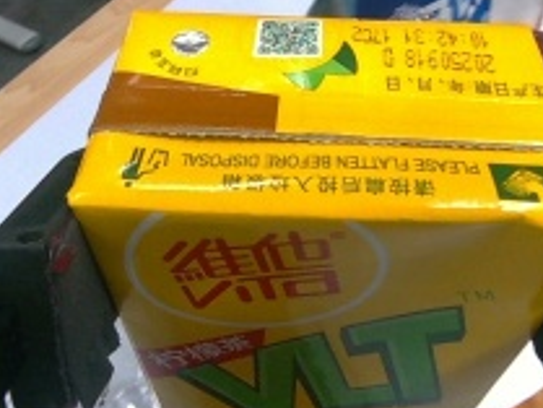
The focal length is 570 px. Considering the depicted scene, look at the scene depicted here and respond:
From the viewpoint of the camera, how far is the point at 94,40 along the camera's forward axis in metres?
0.507

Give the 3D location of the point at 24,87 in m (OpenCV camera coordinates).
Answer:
(-0.212, -0.101, 0.473)

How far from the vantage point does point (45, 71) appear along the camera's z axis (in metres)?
0.484

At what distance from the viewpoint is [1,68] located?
57.08 inches

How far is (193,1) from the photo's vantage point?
50.4 centimetres

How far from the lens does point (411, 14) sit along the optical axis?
8.27 inches

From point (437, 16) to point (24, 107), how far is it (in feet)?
1.176

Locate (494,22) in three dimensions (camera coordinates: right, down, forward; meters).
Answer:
(0.147, -0.120, 0.366)

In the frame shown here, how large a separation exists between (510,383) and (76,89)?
1.199ft

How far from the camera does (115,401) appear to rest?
0.957 ft

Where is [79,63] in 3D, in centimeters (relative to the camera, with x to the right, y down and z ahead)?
(-17.0, -12.4, 48.7)

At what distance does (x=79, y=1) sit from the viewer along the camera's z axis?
5.336 feet

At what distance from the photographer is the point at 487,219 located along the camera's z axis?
65 mm

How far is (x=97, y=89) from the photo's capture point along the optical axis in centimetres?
43.9
